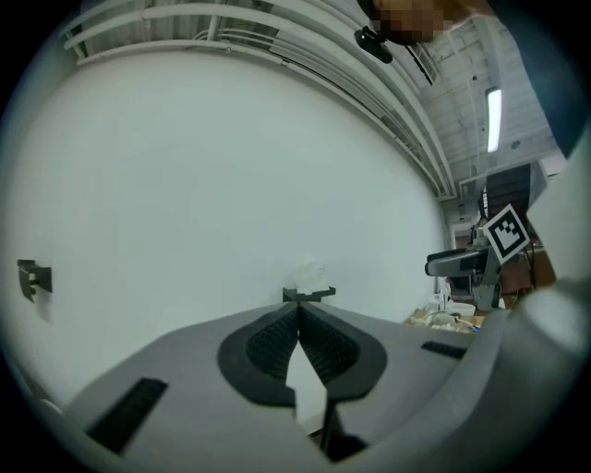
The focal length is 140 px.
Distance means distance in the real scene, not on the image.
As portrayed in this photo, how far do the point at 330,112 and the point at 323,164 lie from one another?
55.2cm

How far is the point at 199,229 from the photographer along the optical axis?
37.4 cm

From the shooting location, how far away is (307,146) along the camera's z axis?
62.2cm

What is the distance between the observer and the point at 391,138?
4.152 feet

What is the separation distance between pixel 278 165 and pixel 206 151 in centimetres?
27.9

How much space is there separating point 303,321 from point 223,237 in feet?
1.274

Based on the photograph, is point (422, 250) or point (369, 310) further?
point (422, 250)

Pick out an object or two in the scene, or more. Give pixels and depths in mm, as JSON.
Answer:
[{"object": "holder", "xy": [315, 297], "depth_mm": 413}, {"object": "roll", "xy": [311, 274], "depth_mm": 521}]

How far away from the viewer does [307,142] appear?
628 millimetres

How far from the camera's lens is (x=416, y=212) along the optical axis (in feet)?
4.104

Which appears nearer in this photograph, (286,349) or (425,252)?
(286,349)

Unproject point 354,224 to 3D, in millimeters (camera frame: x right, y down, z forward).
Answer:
(301, -61, 685)

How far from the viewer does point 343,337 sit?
0.062m

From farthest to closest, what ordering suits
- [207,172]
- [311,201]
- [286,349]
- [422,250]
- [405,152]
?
1. [405,152]
2. [422,250]
3. [311,201]
4. [207,172]
5. [286,349]

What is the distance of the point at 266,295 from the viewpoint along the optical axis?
0.437 metres

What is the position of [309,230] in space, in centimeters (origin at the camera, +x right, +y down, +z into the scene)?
(5.6, -2.1, 55.2)

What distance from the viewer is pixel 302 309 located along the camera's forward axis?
0.097 m

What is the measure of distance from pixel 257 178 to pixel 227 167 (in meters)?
0.114
